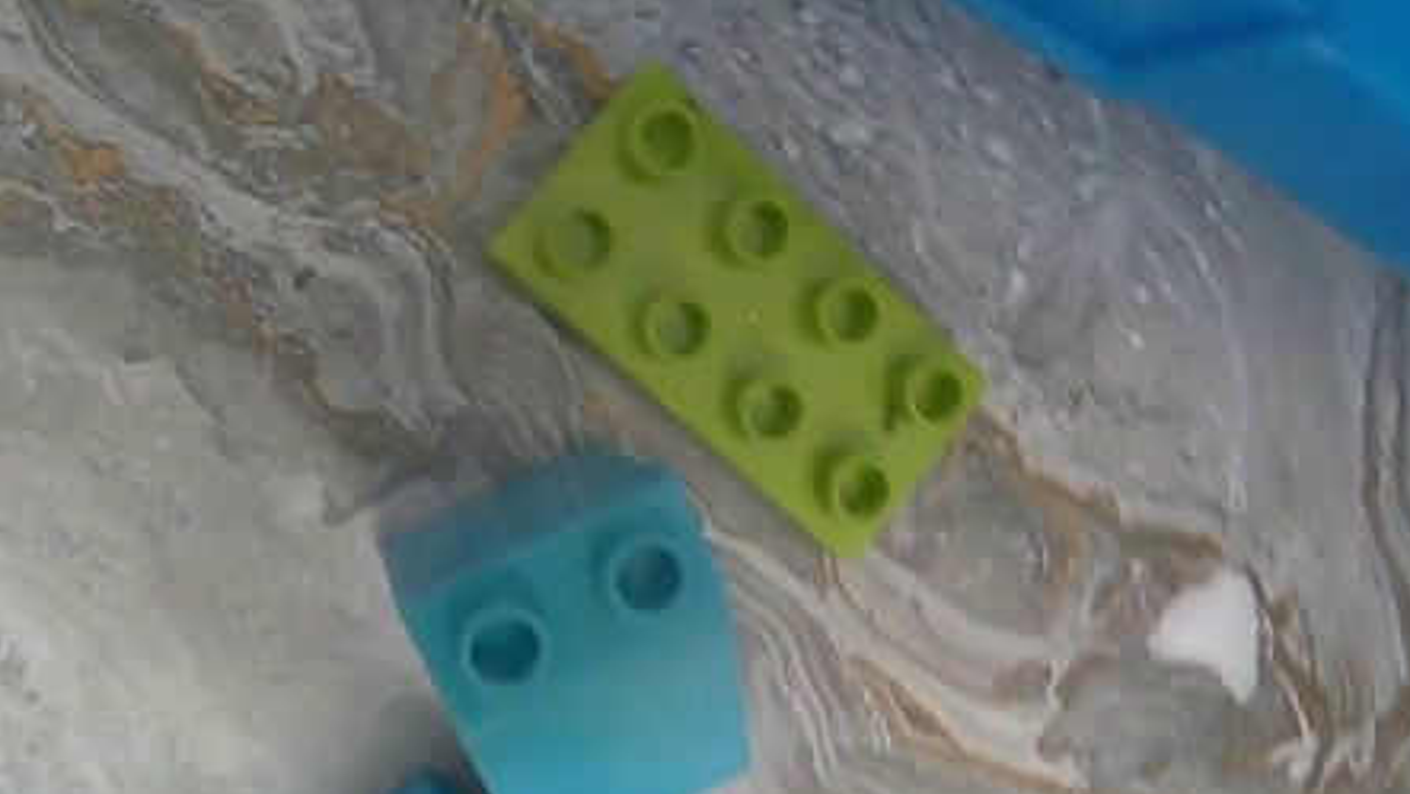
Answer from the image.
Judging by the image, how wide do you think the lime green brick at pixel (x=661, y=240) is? 1.2 inches
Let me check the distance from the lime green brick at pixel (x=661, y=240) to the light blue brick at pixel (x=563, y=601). 2.0 inches
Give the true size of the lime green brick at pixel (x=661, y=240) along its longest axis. 2.5 inches
